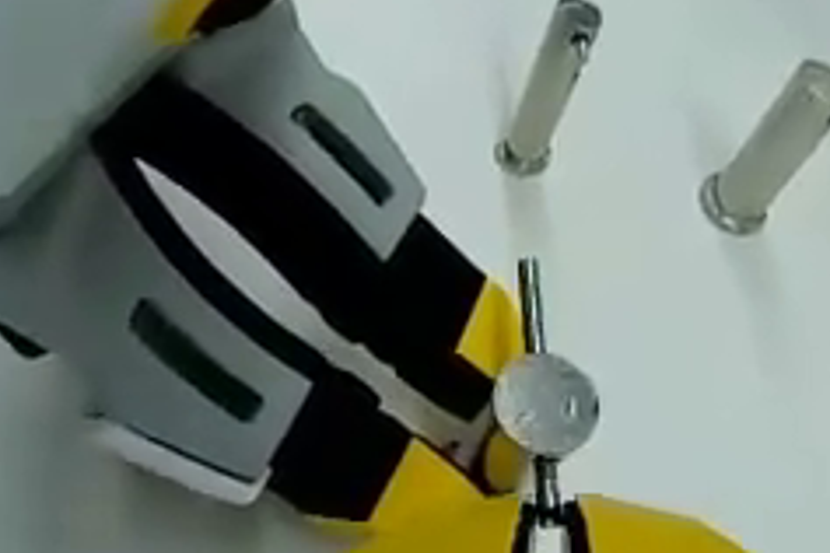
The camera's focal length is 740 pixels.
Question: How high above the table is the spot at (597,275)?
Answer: roughly 0.0cm

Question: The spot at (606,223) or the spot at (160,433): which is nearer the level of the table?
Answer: the spot at (606,223)

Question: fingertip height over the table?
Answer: roughly 5.1cm

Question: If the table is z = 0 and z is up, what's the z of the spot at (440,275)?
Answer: roughly 4.9cm

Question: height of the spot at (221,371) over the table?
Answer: roughly 6.6cm

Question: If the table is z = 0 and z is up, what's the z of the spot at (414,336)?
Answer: roughly 4.5cm

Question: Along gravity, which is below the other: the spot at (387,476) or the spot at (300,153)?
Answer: the spot at (387,476)

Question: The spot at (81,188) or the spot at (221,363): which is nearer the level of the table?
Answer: the spot at (221,363)

